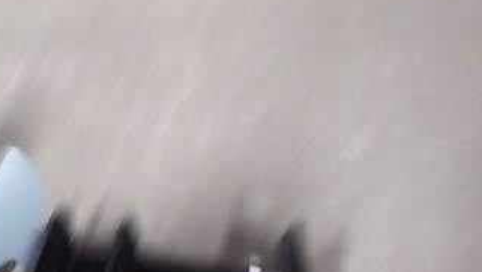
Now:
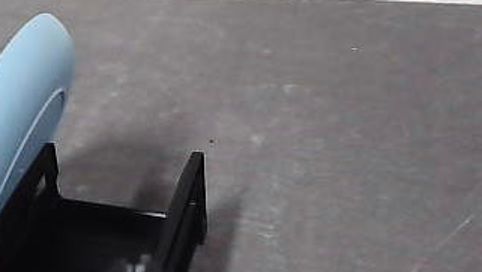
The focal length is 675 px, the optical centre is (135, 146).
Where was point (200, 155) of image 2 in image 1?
[298, 228]
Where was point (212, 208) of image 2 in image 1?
[314, 247]
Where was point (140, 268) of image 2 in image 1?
on the gripper
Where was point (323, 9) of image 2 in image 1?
out of view
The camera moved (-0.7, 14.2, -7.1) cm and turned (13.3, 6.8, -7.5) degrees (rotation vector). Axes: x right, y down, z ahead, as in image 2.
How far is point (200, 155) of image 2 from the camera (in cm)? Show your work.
In image 1: (298, 228)
Lens distortion: small
Without the rotation = (298, 228) rotated by (-13.3, -6.8, 7.5) degrees = (199, 408)
Disparity in y = 408 - 155 = 253 px
Pixels from centre = 408 - 146 = 262 px
Depth = (focal length · move down - pixels from centre · move ahead) / disparity = (675 · 14.2 - 262 · (-7.1)) / 253 = (9585 - (-1860.2)) / 253 = 11445.2 / 253 = 45.2 cm
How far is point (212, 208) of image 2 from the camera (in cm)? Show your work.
In image 1: (314, 247)
Lens distortion: small
Without the rotation = (314, 247) rotated by (-13.3, -6.8, 7.5) degrees = (214, 430)
Disparity in y = 430 - 208 = 222 px
Pixels from centre = 430 - 146 = 284 px
Depth = (focal length · move down - pixels from centre · move ahead) / disparity = (675 · 14.2 - 284 · (-7.1)) / 222 = (9585 - (-2016.4)) / 222 = 11601.4 / 222 = 52.3 cm
